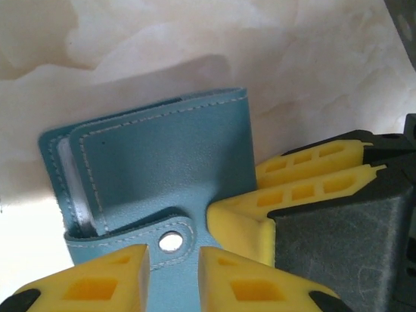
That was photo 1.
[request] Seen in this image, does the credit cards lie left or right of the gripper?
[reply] left
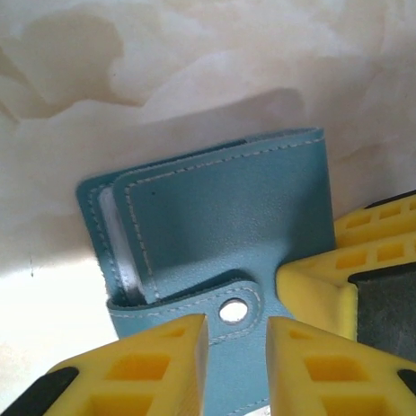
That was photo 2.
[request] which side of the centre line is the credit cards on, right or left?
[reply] left
